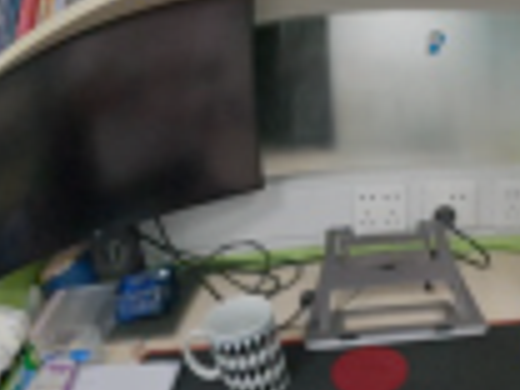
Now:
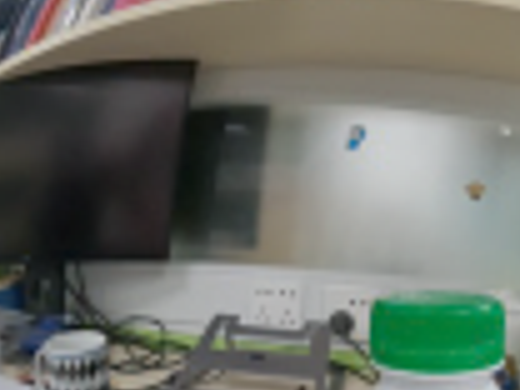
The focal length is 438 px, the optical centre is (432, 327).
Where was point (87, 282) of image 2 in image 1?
[168, 229]
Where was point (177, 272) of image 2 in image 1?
[270, 194]
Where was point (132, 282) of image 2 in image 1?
[220, 216]
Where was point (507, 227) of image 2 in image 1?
out of view
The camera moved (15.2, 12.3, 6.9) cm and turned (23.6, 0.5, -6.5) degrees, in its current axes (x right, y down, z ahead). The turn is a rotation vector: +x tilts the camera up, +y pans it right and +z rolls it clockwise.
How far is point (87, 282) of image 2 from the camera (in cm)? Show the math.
Match in image 1: (168, 229)
Lens distortion: too large to triangulate
Depth by eye ≈ 59.5 cm
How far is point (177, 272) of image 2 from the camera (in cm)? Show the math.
Match in image 1: (270, 194)
Lens distortion: too large to triangulate
Depth by eye ≈ 61.7 cm
